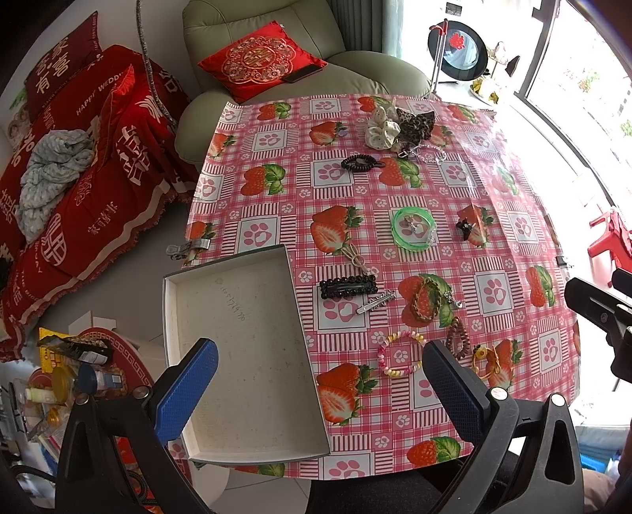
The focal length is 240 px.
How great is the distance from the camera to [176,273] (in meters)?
0.341

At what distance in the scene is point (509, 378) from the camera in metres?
0.267

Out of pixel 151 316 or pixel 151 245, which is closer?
pixel 151 316

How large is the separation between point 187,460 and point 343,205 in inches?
19.50

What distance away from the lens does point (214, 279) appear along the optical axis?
0.359 metres

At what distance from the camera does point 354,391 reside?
29.5 centimetres

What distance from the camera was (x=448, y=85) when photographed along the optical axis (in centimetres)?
148.2

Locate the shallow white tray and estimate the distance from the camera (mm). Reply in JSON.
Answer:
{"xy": [245, 356], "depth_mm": 316}

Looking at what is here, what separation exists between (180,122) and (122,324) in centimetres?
99.2

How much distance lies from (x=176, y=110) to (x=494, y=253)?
1581mm

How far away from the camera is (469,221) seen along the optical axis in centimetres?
36.7

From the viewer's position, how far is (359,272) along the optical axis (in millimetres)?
352

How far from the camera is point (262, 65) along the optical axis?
27.85 inches

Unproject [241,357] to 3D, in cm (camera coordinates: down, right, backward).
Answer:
(12.3, -10.9, -31.5)

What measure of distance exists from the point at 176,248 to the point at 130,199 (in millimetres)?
709

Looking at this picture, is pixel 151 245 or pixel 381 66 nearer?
pixel 381 66

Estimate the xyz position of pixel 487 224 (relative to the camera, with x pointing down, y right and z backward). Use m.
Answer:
(-0.084, 0.308, -0.362)

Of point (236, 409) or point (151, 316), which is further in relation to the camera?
point (151, 316)
